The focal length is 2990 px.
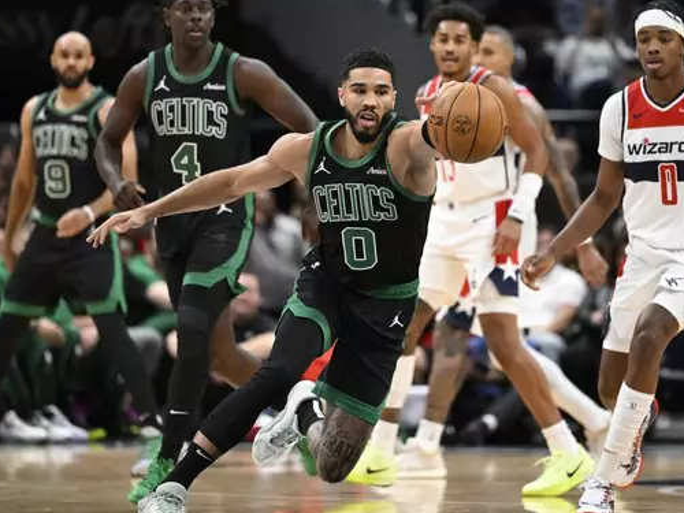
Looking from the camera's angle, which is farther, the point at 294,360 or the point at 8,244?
the point at 8,244

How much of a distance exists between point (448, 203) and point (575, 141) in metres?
11.1

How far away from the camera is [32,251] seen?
1655 centimetres

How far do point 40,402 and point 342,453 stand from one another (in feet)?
37.5

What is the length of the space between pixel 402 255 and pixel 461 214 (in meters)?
4.27

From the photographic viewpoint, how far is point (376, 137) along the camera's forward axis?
1133cm

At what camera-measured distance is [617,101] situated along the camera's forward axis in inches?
503

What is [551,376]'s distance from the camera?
54.0ft

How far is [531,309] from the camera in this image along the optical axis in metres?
16.5

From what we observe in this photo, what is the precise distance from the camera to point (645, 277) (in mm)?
12444

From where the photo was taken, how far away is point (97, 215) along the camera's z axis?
52.6ft

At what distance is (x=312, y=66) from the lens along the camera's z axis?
30342 millimetres

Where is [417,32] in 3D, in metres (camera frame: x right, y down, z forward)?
(0.75, -2.22, 29.61)

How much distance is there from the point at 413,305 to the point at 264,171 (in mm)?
858

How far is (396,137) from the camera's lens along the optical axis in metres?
11.3

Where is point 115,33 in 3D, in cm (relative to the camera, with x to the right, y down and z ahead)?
(-236, -233, 3121)

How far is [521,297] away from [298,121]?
8.01 feet

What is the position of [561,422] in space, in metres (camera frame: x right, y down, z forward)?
(1.11, 0.84, 15.14)

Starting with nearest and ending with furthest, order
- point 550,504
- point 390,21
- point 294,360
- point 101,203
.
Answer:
1. point 294,360
2. point 550,504
3. point 101,203
4. point 390,21

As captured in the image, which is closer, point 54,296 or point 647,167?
point 647,167

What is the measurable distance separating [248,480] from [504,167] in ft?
7.06

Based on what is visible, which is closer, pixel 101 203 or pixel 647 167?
pixel 647 167

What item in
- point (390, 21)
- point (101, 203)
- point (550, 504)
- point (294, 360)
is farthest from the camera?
point (390, 21)
